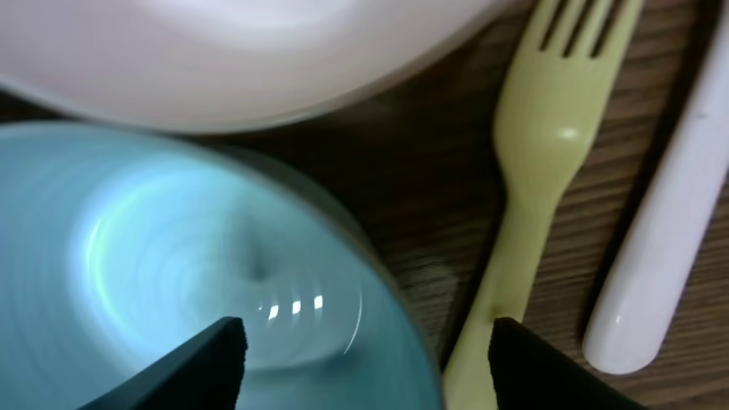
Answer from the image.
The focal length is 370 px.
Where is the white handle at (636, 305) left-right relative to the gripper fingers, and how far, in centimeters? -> 8 cm right
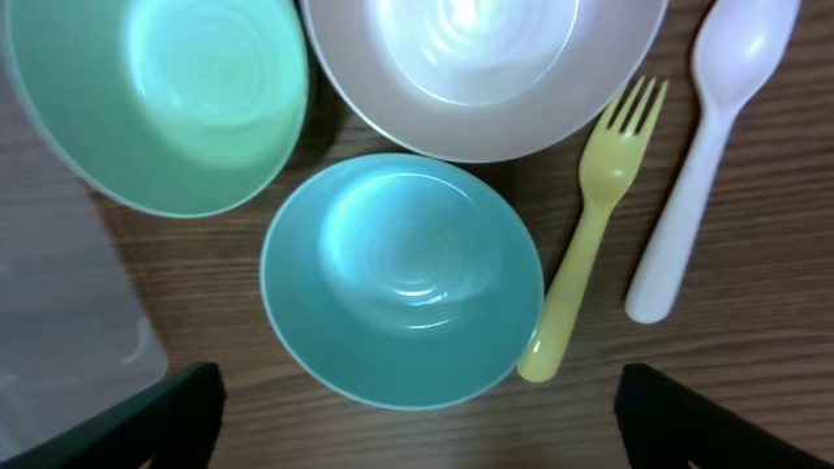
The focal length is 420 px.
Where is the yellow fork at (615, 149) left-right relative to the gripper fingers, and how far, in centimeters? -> 9 cm right
